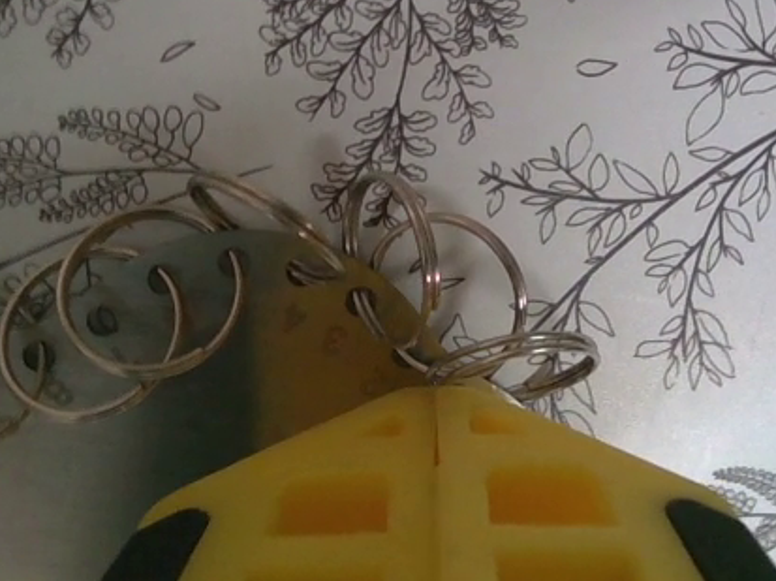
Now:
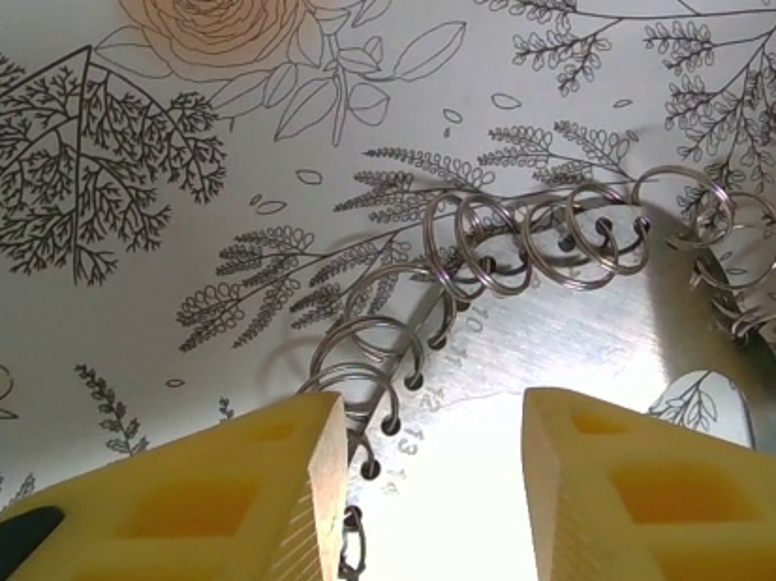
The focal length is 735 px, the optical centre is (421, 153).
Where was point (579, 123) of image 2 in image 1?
[104, 106]
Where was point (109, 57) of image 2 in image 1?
out of view
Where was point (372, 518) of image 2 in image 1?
out of view
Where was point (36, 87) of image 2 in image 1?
out of view
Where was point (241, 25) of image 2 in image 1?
out of view
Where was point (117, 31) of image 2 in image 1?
out of view
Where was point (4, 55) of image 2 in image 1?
out of view
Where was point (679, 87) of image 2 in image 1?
out of view
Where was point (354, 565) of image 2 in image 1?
out of view
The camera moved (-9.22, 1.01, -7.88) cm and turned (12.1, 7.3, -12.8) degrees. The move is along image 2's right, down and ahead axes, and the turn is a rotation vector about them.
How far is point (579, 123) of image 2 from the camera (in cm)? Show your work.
In image 1: (104, 106)
Lens distortion: small
Without the rotation = (104, 106) rotated by (-12.1, -7.3, 12.8) degrees = (-11, 178)
Disparity in x = -11 - 579 = -590 px
Pixels from centre = -11 - 421 = -432 px
Depth = (focal length * move right - pixels from centre * move ahead) / disparity = (735 * (-9.22) - (-432) * (-7.88)) / (-590) = (-6776.7 - 3404.16) / (-590) = -10180.86 / (-590) = 17.3 cm
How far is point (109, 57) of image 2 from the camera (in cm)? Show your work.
In image 1: out of view, so can't triangulate
Depth ≈ 15.1 cm
